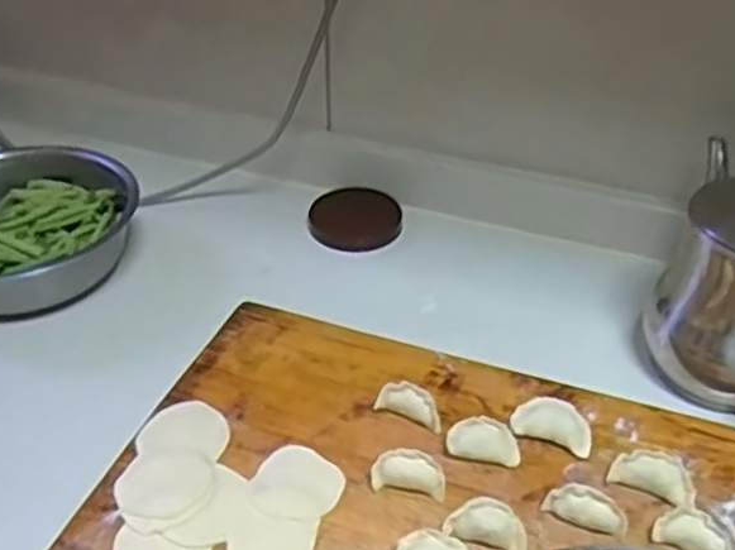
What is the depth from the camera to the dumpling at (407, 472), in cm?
51.5
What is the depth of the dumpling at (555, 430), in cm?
55.1
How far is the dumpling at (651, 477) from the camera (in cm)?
52.2
